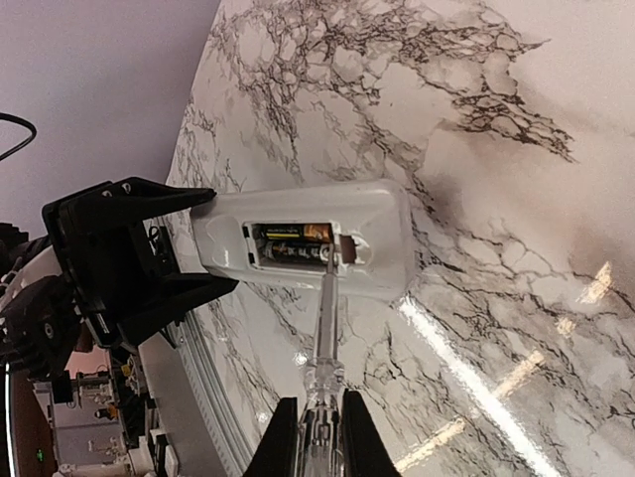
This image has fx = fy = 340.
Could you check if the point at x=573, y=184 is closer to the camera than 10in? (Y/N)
Y
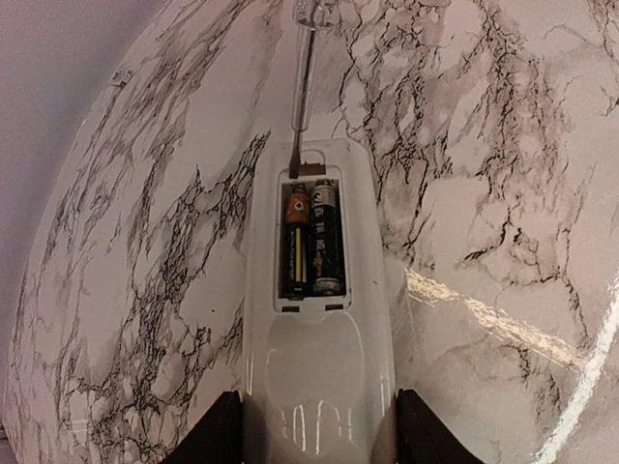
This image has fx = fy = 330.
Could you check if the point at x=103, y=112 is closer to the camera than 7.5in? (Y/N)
N
